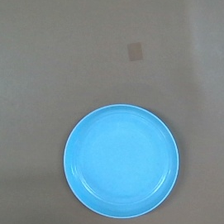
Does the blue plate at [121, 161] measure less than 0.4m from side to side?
yes
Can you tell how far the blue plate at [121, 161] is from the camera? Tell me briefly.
The depth of the blue plate at [121, 161] is 0.567m.
